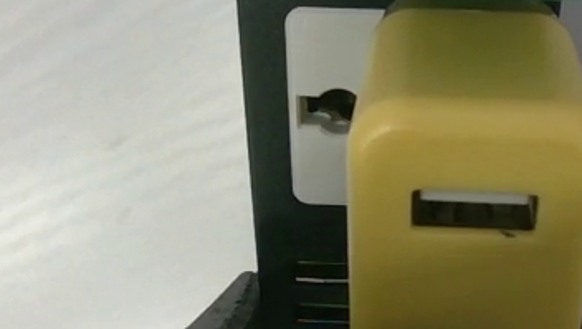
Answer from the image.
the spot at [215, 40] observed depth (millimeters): 163
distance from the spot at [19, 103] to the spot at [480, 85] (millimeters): 140
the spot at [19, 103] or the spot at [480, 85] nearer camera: spot at [480, 85]
